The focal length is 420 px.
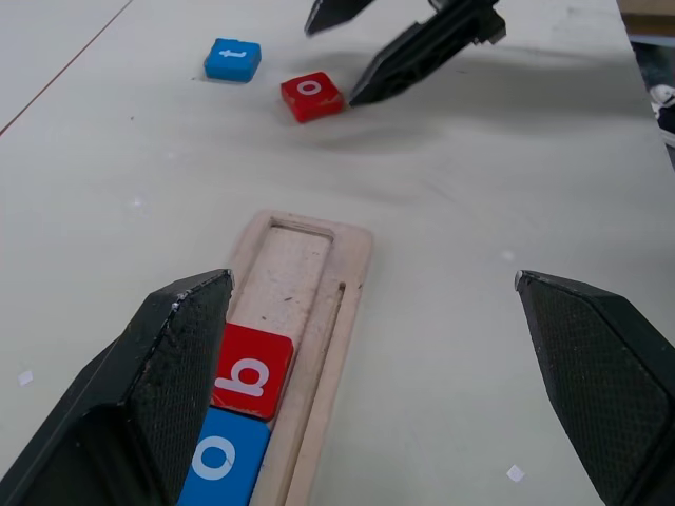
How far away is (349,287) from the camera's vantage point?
175 millimetres

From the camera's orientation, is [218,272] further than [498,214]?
No

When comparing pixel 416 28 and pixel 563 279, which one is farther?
pixel 416 28

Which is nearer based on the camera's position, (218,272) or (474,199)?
(218,272)

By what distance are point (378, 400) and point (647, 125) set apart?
237mm

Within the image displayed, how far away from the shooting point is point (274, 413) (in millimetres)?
149

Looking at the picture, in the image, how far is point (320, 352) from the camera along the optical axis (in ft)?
0.529

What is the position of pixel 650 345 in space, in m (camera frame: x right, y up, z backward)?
(0.049, -0.014, -0.064)

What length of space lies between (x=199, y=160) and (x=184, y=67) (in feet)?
0.310

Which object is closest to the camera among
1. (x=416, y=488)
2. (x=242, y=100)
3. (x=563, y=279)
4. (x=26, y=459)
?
(x=26, y=459)

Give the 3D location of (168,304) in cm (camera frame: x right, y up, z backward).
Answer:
(-2.9, -0.8, -7.2)

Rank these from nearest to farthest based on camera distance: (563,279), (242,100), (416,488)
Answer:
(563,279) < (416,488) < (242,100)

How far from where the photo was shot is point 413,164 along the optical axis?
0.220 m

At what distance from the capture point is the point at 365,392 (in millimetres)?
151

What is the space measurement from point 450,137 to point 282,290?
0.418 feet

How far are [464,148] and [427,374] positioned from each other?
128mm

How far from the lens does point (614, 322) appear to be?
68mm

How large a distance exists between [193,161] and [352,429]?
6.28 inches

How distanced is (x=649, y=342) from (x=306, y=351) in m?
0.117

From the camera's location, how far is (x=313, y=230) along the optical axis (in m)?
0.195

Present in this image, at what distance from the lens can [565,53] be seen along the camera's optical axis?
288 millimetres

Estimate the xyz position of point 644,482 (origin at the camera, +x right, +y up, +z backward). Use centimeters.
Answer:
(4.6, -3.4, -6.2)

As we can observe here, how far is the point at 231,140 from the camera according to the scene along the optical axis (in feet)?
0.769
